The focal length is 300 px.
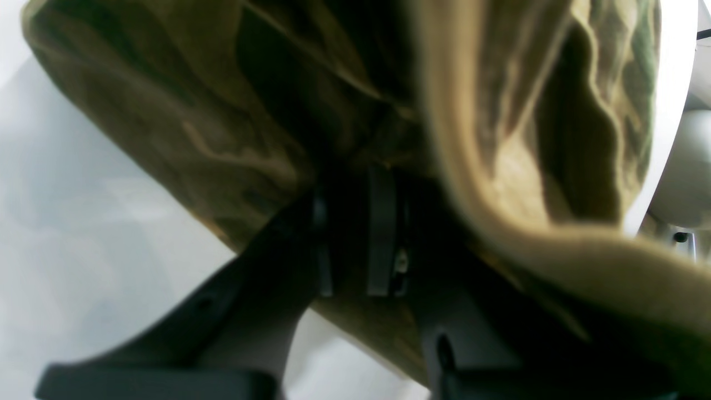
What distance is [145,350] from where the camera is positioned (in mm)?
49

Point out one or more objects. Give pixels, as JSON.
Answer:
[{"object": "t-shirt", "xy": [166, 111]}]

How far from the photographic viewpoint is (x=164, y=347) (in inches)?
1.97

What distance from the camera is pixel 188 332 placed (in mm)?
53

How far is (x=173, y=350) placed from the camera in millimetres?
49

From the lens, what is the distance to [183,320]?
5.5 centimetres
